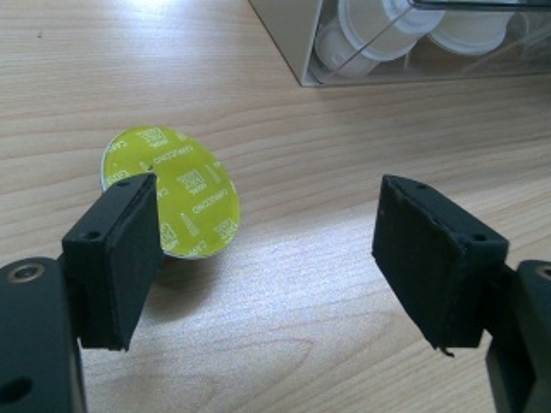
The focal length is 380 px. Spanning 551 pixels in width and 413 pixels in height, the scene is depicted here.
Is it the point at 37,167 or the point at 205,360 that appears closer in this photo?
the point at 205,360

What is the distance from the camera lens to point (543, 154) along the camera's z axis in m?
0.260

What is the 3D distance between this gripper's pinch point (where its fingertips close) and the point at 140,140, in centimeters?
5.2

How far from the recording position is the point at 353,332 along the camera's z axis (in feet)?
0.500

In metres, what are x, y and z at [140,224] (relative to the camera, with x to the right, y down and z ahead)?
(-0.031, 0.004, 0.083)

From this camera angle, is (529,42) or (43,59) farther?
(529,42)

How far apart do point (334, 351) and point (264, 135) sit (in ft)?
0.378

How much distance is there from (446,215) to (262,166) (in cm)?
11.8

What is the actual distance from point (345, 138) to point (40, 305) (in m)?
0.188

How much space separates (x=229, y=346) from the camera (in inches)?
5.37

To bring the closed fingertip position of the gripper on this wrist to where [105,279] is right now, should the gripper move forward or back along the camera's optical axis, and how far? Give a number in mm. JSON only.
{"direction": "back", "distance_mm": 39}

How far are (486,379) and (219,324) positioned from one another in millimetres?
109

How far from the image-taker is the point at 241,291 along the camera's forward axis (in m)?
0.150

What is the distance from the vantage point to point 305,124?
218mm

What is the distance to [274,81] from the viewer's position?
9.20 inches

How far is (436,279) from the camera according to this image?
0.082 meters

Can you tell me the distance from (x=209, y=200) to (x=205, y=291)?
0.038m

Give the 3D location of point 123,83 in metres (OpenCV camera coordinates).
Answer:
(-0.084, -0.068, 0.200)

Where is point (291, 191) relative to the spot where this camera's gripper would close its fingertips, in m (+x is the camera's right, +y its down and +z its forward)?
(0.012, -0.003, 0.079)

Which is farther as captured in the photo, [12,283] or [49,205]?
[49,205]

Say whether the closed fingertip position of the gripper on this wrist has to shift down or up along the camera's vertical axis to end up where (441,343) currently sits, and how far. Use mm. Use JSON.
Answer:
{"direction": "down", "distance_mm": 33}

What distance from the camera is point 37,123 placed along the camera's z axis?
0.559 ft

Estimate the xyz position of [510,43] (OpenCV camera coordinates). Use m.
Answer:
(0.147, -0.102, 0.247)

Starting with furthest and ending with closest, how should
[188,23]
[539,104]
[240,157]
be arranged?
1. [539,104]
2. [188,23]
3. [240,157]

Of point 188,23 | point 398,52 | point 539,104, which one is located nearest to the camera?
point 398,52

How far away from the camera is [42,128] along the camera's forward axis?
0.556ft

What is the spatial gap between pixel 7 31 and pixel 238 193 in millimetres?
167
